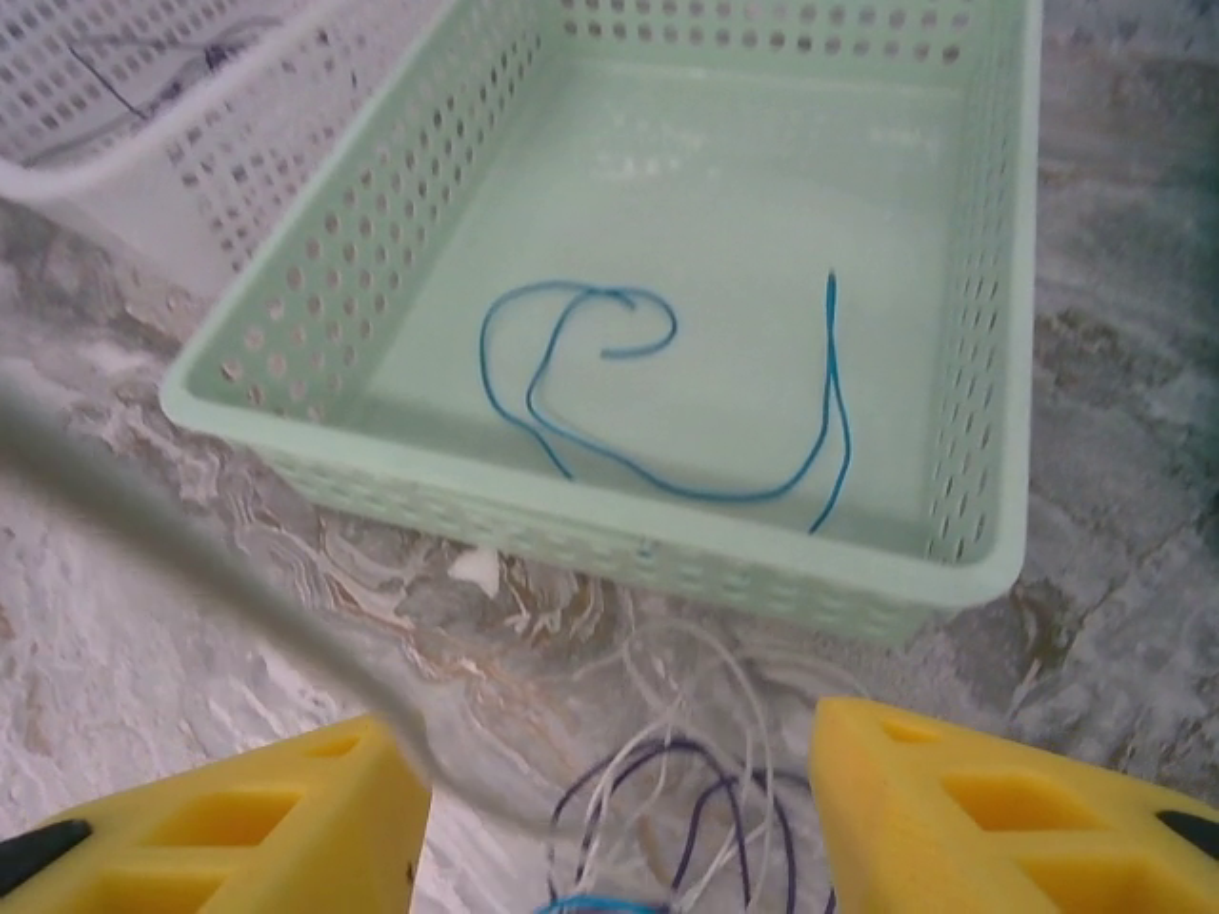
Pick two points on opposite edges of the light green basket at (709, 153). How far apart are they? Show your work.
Actual size ≈ 25.5 cm
Edge pixels: (226, 302), (1031, 322)
Size in the image = sqrt((1031 - 226)^2 + (322 - 302)^2) = 805 px
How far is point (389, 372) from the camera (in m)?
0.331
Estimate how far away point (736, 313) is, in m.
0.329
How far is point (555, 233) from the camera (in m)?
0.367
